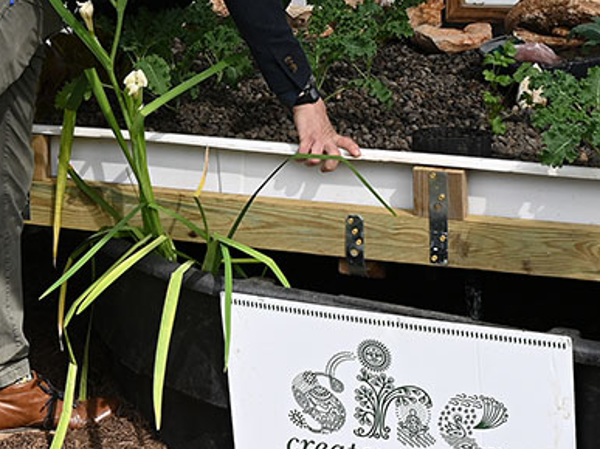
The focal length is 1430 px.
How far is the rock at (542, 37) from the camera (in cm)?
368.0
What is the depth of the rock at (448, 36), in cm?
379.1
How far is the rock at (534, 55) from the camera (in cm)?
340.8
